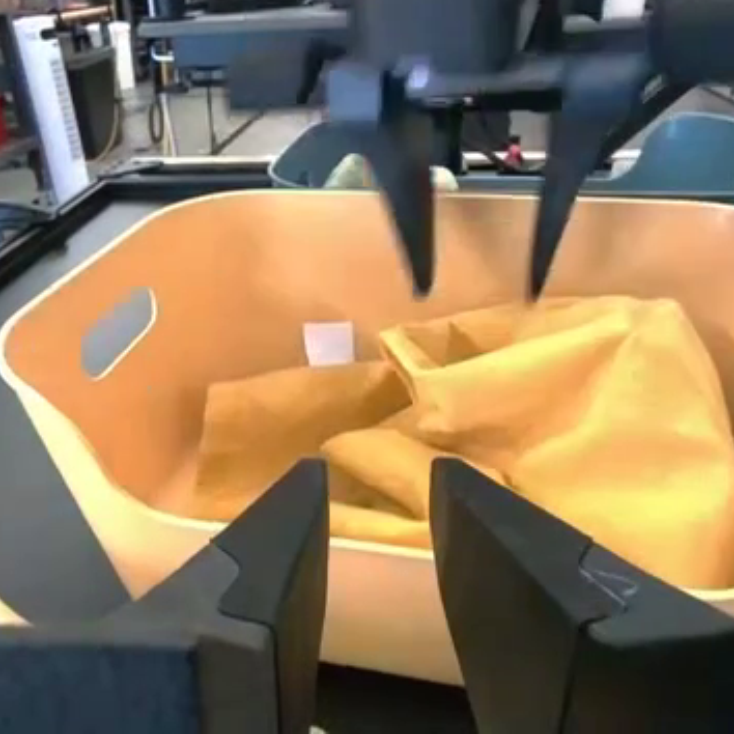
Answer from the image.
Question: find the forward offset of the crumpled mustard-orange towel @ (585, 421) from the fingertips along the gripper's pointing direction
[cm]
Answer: 10.5

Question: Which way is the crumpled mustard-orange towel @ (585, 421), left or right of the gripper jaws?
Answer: right

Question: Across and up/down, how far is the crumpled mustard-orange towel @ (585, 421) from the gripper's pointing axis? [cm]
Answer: right 7.7 and down 3.6

